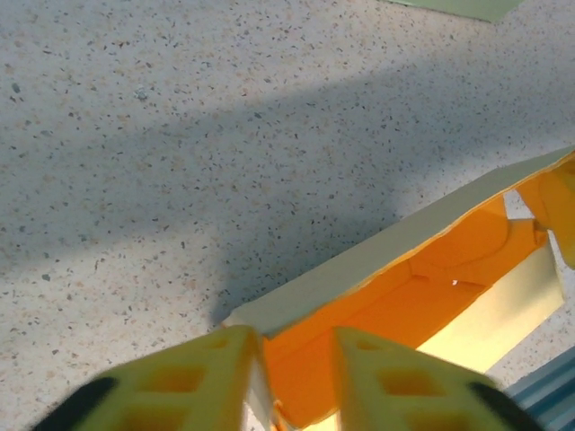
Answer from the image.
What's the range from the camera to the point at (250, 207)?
22.6 cm

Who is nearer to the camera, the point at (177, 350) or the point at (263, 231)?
The point at (177, 350)

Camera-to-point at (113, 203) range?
20.1 cm

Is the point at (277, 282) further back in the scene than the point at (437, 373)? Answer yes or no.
Yes

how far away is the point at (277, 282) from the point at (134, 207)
9.9 cm

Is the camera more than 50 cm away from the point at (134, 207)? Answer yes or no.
No

